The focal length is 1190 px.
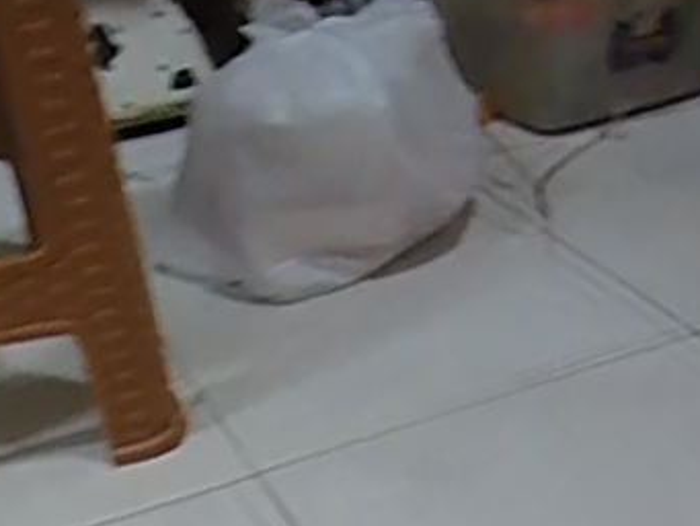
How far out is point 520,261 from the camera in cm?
106.6

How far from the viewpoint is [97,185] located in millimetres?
777

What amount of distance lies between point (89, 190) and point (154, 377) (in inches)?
6.22

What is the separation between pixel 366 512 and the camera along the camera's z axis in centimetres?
78.7

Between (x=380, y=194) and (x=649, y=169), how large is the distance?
43.5 cm

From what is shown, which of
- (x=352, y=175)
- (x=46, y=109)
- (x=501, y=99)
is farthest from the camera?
(x=501, y=99)

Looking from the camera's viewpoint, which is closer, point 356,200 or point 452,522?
point 452,522

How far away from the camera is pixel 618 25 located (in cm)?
124.8

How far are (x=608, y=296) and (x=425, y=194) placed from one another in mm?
178

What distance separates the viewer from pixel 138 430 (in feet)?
2.735

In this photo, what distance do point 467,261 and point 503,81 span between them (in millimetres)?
397

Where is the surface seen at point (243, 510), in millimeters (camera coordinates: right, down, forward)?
(-72, 166, 796)

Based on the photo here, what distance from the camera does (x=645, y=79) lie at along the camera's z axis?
4.259 ft

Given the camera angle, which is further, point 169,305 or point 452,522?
point 169,305

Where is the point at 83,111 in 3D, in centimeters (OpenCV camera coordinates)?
(-16.9, -9.6, 74.8)

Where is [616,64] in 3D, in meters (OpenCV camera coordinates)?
(0.280, -0.209, 1.275)

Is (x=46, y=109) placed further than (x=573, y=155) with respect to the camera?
No

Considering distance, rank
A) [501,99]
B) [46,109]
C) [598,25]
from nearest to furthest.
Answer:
[46,109] → [598,25] → [501,99]

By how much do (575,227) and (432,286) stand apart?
0.328m

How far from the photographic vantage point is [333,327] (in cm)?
100.4

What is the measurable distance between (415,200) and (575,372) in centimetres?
21.8

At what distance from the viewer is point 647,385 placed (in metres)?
0.872

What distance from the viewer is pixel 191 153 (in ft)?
3.347
